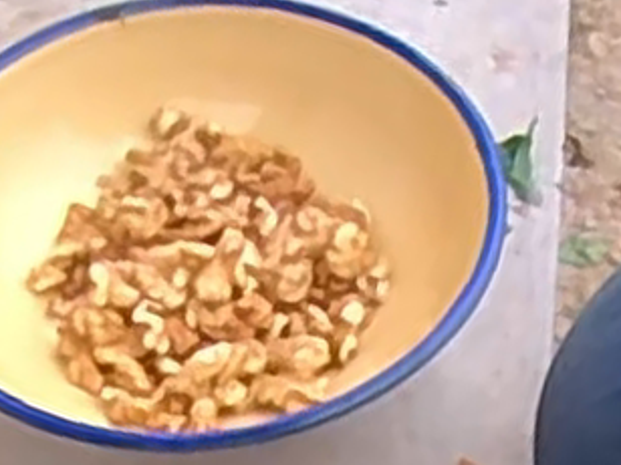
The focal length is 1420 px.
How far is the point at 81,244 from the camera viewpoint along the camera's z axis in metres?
0.509

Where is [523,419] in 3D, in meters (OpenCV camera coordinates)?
(0.075, 0.066, 0.496)

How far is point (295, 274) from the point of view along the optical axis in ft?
1.608

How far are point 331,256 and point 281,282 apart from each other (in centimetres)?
2.0

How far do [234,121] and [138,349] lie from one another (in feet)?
0.345

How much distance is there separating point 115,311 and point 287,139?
9.7 cm

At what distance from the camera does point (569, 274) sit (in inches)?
35.72

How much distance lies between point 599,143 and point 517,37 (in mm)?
370

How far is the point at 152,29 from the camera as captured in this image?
52.4 cm

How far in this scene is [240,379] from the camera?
0.471m

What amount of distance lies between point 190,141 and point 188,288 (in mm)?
79

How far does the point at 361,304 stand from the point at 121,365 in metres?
0.083

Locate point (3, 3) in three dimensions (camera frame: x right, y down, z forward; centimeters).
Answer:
(-13.8, -10.4, 65.3)

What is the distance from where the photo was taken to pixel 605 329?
0.377 m

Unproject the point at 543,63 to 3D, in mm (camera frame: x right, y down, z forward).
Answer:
(104, -76, 629)

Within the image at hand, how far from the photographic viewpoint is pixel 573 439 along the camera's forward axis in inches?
14.70

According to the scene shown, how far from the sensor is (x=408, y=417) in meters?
0.499

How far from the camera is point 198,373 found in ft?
1.502
